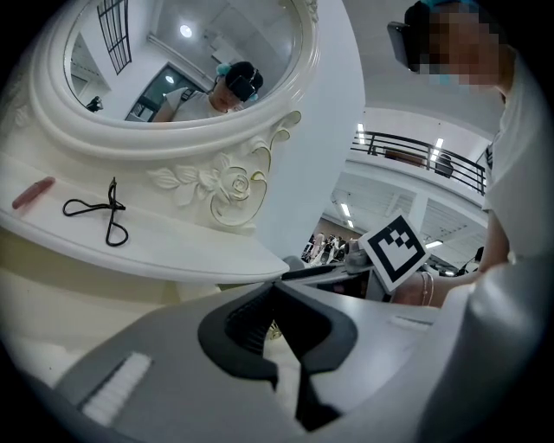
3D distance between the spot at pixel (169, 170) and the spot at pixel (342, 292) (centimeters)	27.5
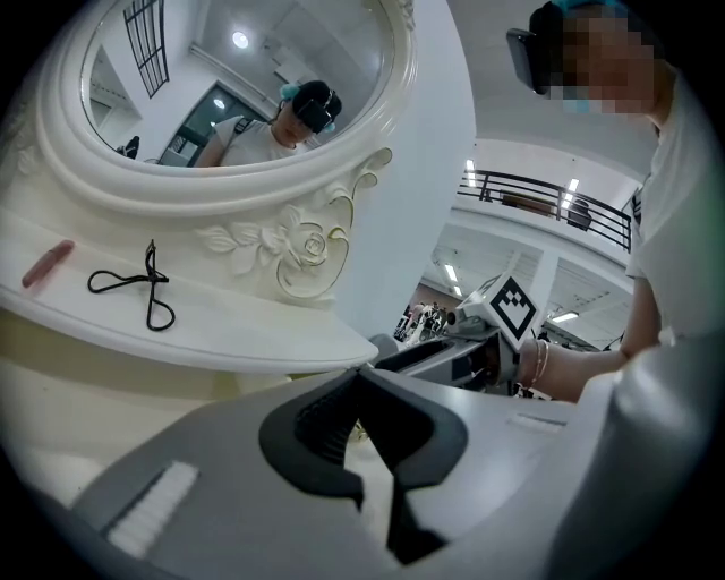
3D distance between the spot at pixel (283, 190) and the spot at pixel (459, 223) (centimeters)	296.2
